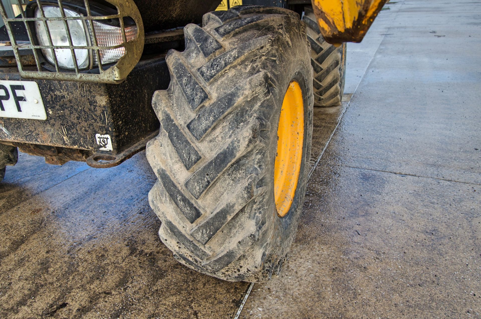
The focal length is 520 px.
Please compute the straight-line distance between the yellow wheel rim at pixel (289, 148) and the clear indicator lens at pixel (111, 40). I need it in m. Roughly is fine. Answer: Around 0.78 m, point to point.
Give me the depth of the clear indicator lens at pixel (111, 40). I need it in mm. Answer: 1427 mm.
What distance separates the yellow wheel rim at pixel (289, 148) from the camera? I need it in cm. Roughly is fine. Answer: 193 cm from the camera.
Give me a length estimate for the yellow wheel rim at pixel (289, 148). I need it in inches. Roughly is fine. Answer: Around 19 in, longest side.
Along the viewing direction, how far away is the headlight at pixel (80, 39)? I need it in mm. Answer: About 1438 mm.
